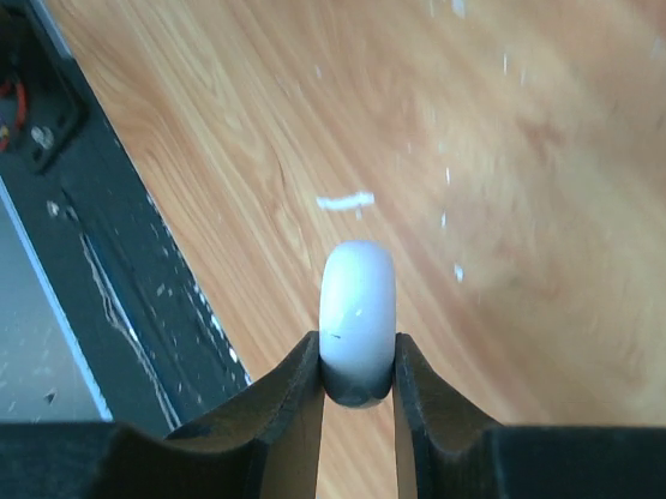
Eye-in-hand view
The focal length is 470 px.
the white earbud at (358, 276) major axis length (millimetres) = 45
grip width for the white earbud at (358, 276) (millimetres) = 20
